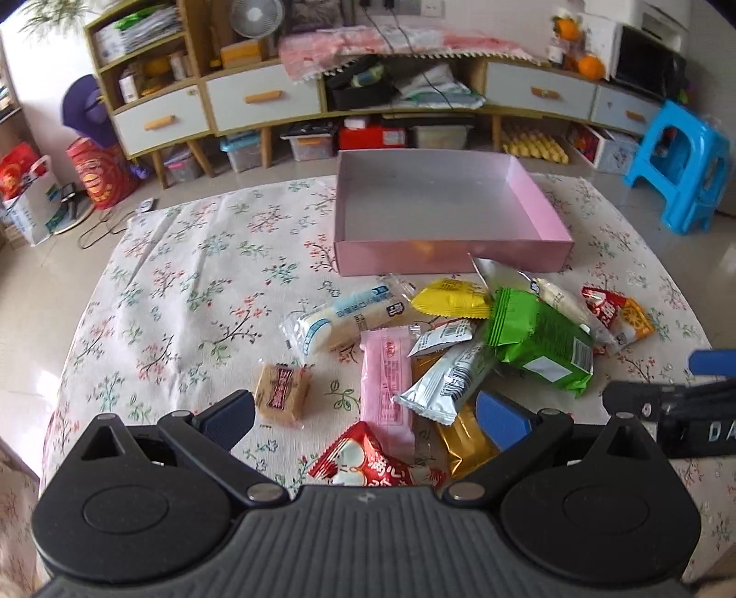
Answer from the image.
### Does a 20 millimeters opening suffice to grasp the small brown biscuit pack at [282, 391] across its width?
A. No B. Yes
A

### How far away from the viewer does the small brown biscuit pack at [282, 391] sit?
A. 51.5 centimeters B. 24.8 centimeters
B

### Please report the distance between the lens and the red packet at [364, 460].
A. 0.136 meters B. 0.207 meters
B

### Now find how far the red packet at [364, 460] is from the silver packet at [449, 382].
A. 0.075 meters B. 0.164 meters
A

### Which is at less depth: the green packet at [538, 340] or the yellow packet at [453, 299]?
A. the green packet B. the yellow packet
A

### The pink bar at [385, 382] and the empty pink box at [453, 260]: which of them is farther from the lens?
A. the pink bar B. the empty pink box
B

